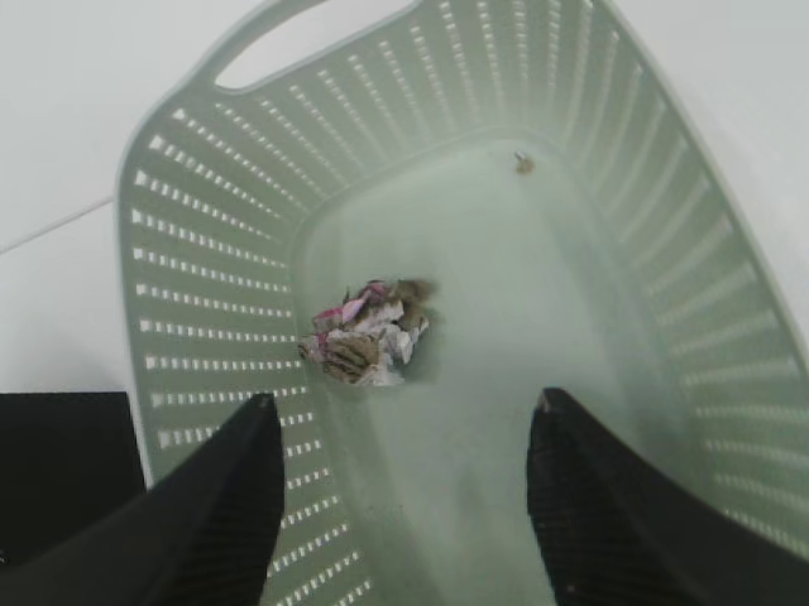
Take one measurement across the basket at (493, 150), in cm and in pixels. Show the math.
Real span ≈ 16.7 cm
Edges: (125, 303), (779, 303)
Apparent span = 779 - 125 = 654 px
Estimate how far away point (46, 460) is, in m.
0.223
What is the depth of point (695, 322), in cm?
18.4
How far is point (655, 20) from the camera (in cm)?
24.4
